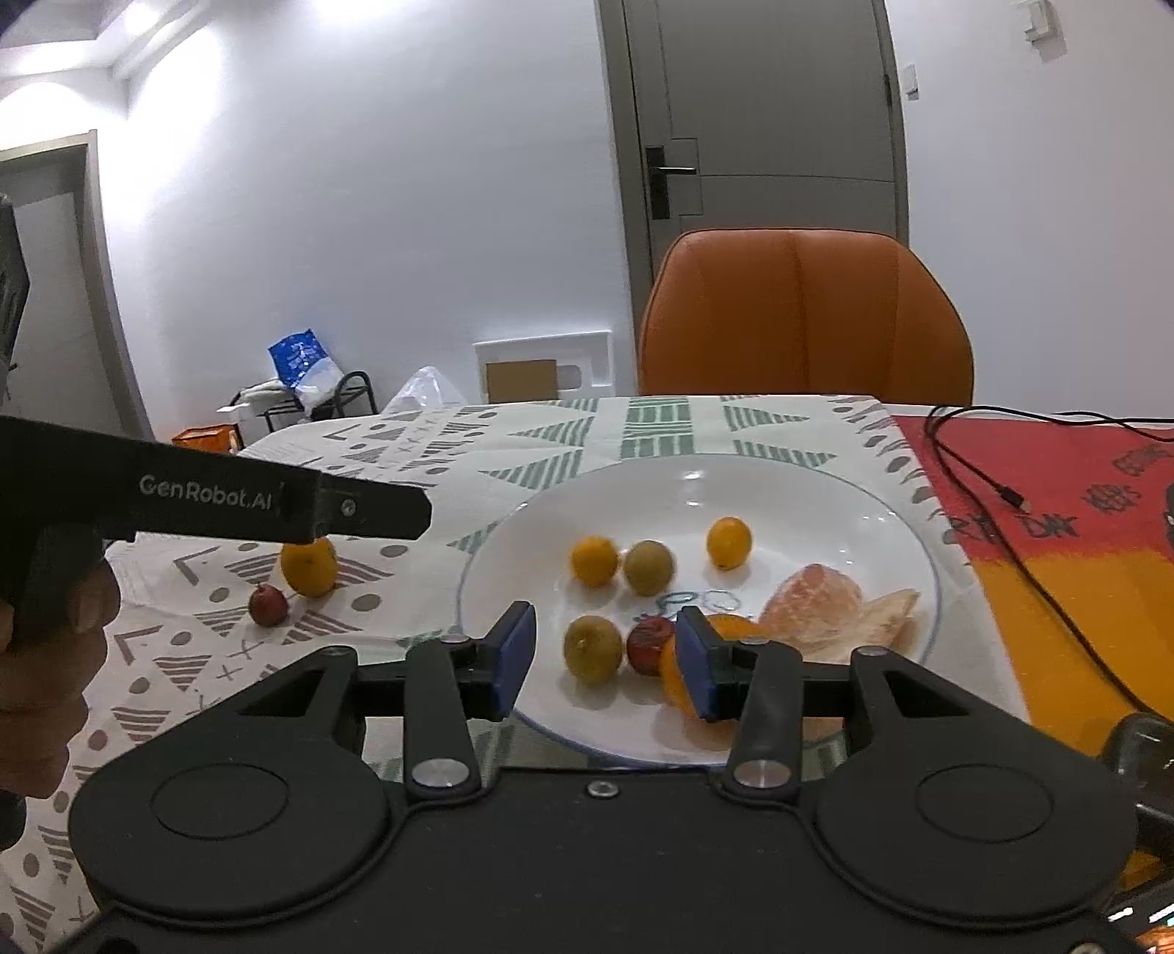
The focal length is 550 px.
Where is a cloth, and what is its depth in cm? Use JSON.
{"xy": [257, 697], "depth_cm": 6.8}
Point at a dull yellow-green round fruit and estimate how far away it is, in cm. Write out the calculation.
Pixel: (648, 567)
Edges: (635, 544), (662, 591)
Apparent size = √((662 - 635)² + (591 - 544)²) = 54 px
Real size ≈ 2.7 cm
Depth = focal length × real size / apparent size = 550 × 2.7 / 54 = 27.5 cm
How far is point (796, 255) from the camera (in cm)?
71.4
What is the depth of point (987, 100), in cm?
73.0
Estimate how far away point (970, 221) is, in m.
0.986
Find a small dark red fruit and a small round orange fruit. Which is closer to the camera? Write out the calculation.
Small dark red fruit: at (648, 643), depth ≈ 21.0 cm
Small round orange fruit: at (595, 560), depth ≈ 25.8 cm
Compare the depths: 21.0 < 25.8
Closer: small dark red fruit
